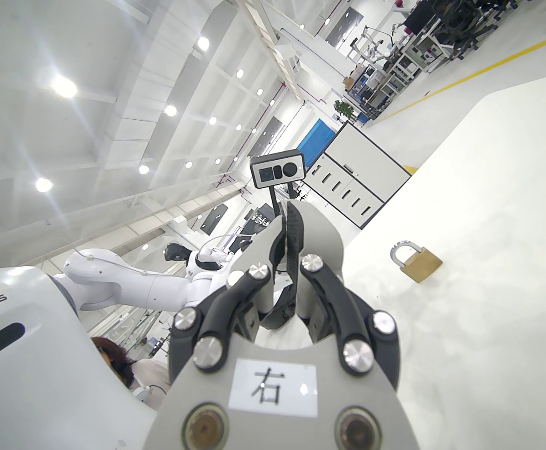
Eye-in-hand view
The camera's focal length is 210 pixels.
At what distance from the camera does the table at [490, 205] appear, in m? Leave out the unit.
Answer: 0.25
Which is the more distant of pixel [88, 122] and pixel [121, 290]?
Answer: pixel [88, 122]
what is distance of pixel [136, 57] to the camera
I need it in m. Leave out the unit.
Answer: 2.61
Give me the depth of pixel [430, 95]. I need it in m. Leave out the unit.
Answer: 3.38
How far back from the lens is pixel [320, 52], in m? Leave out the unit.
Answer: 4.80
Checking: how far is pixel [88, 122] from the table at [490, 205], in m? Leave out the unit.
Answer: 4.08
